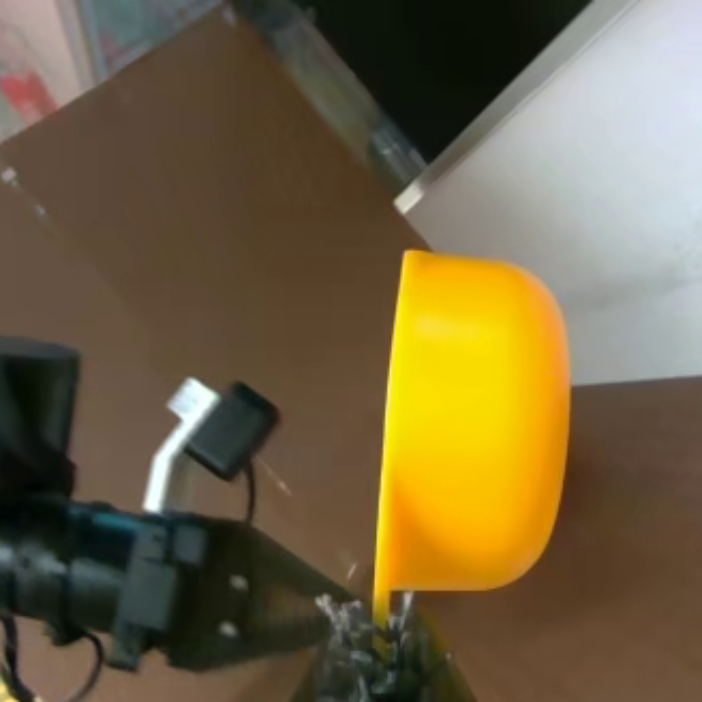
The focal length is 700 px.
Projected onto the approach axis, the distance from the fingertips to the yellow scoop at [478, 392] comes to 0.022 metres.
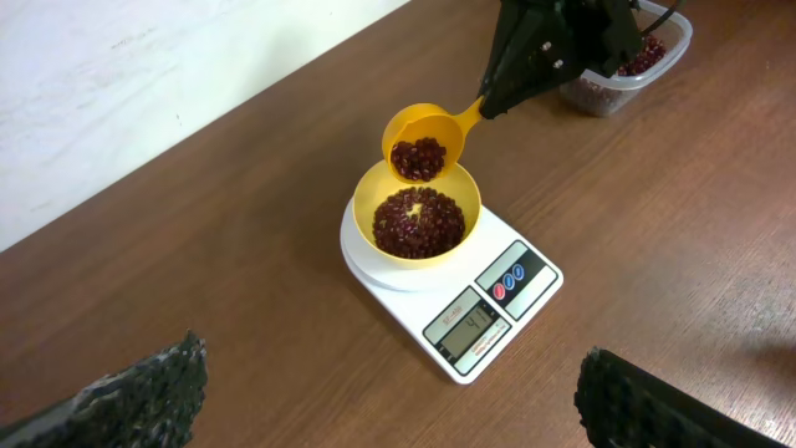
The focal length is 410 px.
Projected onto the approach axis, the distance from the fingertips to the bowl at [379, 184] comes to 0.319 metres.
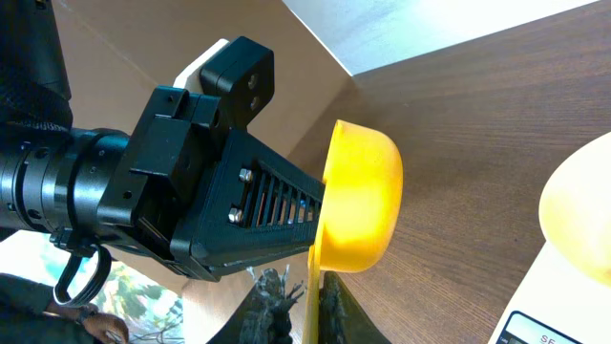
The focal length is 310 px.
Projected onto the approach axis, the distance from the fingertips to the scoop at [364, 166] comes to 0.032 metres.
